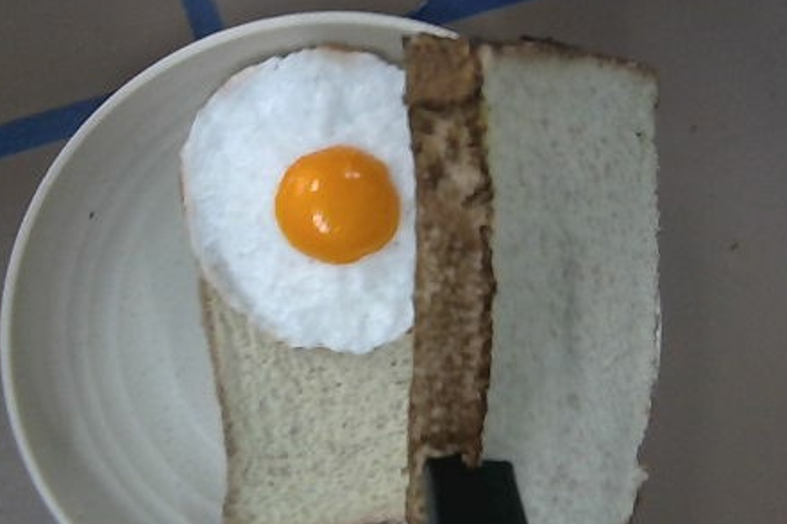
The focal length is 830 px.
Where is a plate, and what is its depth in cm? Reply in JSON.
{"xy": [63, 374], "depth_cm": 25.2}
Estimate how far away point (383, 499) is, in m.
0.263
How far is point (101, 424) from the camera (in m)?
0.258
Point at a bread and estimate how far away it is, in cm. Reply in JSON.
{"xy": [569, 301], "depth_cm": 16.2}
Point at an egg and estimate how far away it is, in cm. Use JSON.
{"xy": [338, 204], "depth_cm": 24.2}
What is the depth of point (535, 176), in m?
0.153
